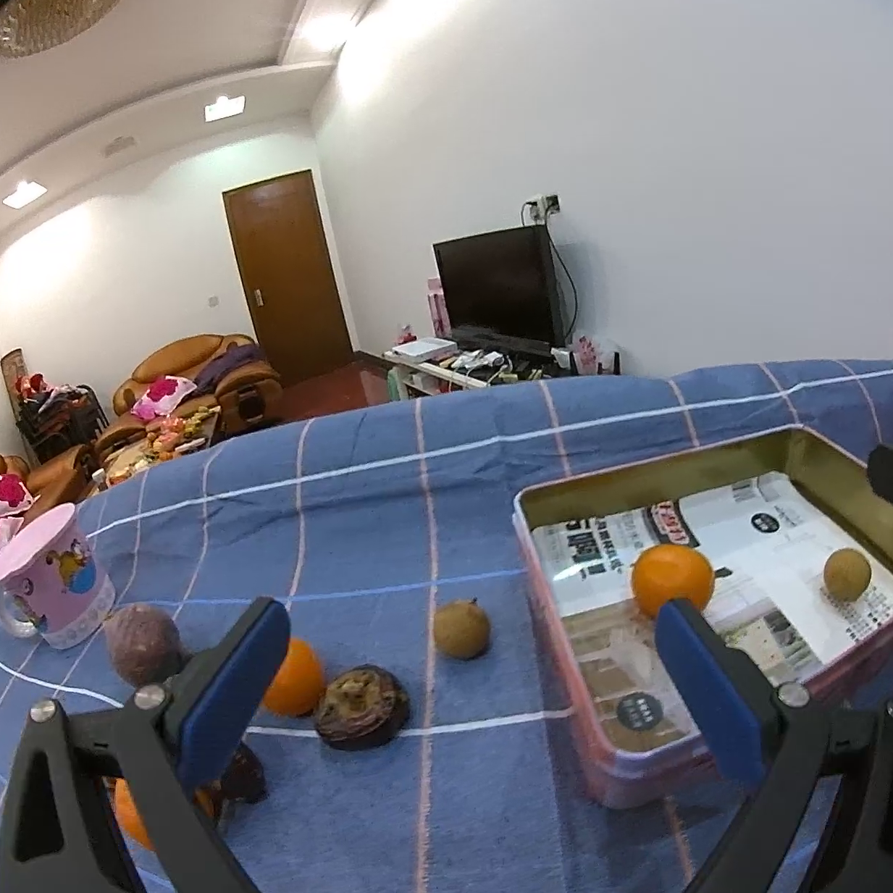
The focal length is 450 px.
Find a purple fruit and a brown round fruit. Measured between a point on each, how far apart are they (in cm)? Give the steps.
Purple fruit: at (141, 645), depth: about 17.0 cm
Brown round fruit: at (460, 629), depth: about 18.9 cm
Difference in the image plane: about 16.6 cm
Depth difference = 18.9 - 17.0 = 1.9 cm
Straight-line distance = sqrt(difference in the image plane^2 + depth difference^2) = sqrt(16.6^2 + 1.9^2) = 16.7 cm
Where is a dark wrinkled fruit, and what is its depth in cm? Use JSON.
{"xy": [362, 705], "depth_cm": 15.7}
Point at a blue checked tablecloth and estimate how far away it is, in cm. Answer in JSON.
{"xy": [368, 502], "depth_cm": 28.6}
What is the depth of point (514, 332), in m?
1.68
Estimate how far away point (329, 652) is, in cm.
20.9
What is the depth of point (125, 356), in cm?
302.3
